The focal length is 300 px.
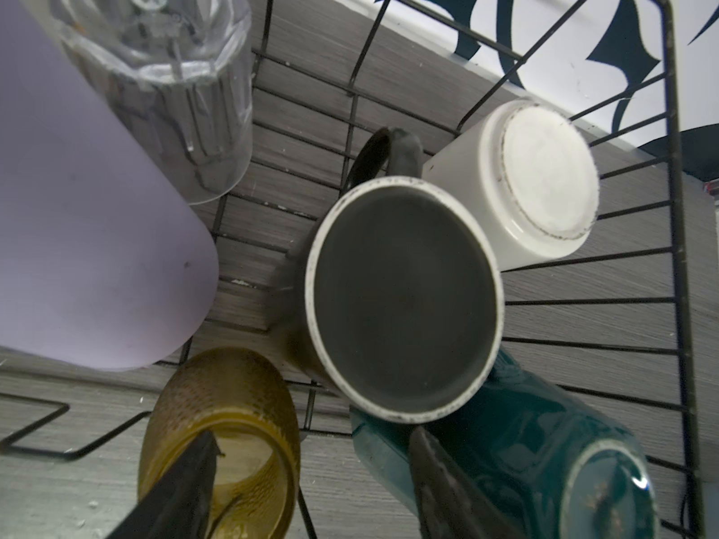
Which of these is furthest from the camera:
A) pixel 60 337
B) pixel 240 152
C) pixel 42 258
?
pixel 240 152

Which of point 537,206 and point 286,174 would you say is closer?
point 537,206

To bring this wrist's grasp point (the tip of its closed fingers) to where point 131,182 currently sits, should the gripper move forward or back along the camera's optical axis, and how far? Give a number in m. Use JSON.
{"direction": "back", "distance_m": 0.017}

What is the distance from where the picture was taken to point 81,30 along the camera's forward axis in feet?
0.28

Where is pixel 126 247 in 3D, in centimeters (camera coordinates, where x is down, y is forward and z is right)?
(-0.6, 7.8, -6.7)

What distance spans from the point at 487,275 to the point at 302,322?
7.5 centimetres

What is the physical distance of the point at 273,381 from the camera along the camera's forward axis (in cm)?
15.3

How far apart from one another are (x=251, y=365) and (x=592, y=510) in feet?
0.46

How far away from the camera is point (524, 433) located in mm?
114

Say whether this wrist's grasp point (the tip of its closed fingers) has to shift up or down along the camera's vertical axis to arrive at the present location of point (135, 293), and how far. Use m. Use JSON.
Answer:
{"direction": "up", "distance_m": 0.044}

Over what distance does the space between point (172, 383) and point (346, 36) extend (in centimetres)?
28.6

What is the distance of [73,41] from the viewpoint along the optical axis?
0.09 meters

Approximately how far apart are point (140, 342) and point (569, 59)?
448 mm

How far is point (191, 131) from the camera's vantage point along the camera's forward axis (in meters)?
0.12

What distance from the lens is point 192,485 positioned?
0.206 feet

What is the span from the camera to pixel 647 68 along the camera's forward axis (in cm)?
35.6

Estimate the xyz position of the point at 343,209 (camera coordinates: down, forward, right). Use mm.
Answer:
(-19, 103, -6)

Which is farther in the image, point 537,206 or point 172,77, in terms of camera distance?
point 537,206

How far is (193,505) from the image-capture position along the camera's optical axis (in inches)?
2.31

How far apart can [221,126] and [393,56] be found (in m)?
0.21

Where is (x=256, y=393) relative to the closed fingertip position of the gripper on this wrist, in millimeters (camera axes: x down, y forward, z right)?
(1, 38, -31)

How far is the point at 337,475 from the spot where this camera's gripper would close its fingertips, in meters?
0.14

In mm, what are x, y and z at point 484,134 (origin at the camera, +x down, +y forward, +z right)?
(-65, 168, 63)

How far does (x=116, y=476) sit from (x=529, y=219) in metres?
0.26

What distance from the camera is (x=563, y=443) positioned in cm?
10.9

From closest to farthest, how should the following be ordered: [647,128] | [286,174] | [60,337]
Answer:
[60,337] < [286,174] < [647,128]

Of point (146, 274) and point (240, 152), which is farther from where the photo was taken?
point (240, 152)
